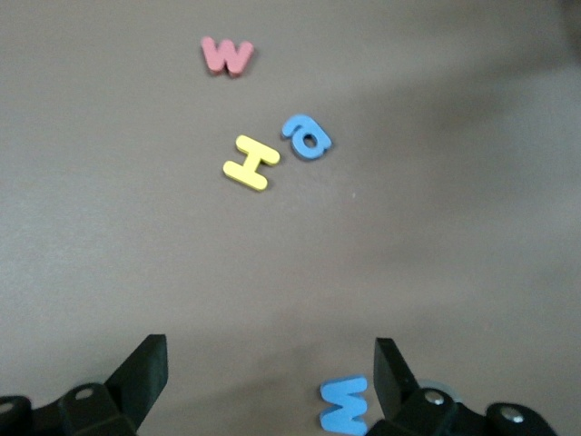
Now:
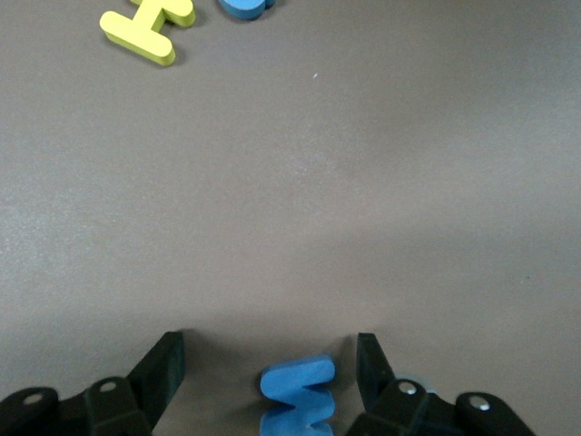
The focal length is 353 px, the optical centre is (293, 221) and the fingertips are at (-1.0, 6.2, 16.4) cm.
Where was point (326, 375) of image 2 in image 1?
[361, 387]
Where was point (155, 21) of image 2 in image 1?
[257, 166]
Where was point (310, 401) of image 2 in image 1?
[352, 403]
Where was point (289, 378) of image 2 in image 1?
[338, 389]
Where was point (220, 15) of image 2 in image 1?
[293, 157]
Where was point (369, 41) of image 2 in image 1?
[387, 171]
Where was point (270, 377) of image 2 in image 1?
[327, 388]
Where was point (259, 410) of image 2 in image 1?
[319, 409]
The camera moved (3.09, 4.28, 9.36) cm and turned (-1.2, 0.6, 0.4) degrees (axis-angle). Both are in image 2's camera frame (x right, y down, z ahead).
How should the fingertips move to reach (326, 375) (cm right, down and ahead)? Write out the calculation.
Same point in image 1: (361, 387)
Lens distortion: small
With the camera's turn undone = (361, 387) rotated by (1.2, -0.6, -0.4) degrees = (358, 377)
Shift in x = 358 − 326 = 32 px
Pixels from centre = 358 − 293 = 65 px
Depth = (focal length × move right − pixels from centre × move ahead) ÷ shift = (353 × 3.09 − 65 × 9.36) ÷ 32 = (1090.77 − 608.4) ÷ 32 = 482.37 ÷ 32 = 15.1 cm
Right of the camera = (x − centre x) × depth ÷ focal length = (326 − 293) × 15.1 ÷ 353 = 1.4 cm
Down from the camera = (y − centre y) × depth ÷ focal length = (375 − 221) × 15.1 ÷ 353 = 6.6 cm
From the fingertips = (right, down, depth) − fingertips = (1.4, 6.6, 15.1) − (-1.0, 6.2, 16.4) = (2.4, 0.4, -1.3) cm
If I closed now, would that point be between the fingertips? maybe
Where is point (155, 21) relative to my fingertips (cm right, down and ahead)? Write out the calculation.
Same point in image 1: (257, 166)
Lens distortion: small
With the camera's turn undone = (257, 166) rotated by (1.2, -0.6, -0.4) degrees = (253, 159)
Shift in y = 159 − 21 = 138 px
Pixels from centre = 159 − 221 = -62 px
Depth = (focal length × move down − pixels from centre × move ahead) ÷ shift = (353 × 4.28 − (-62) × 9.36) ÷ 138 = (1510.84 − (-580.32)) ÷ 138 = 2091.16 ÷ 138 = 15.2 cm
Right of the camera ≈ -6.0 cm
Down from the camera ≈ -8.8 cm
From the fingertips = (right, down, depth) − fingertips = (-6.0, -8.8, 15.2) − (-1.0, 6.2, 16.4) = (-5.0, -15.0, -1.2) cm
If I closed now, would that point be between the fingertips? no
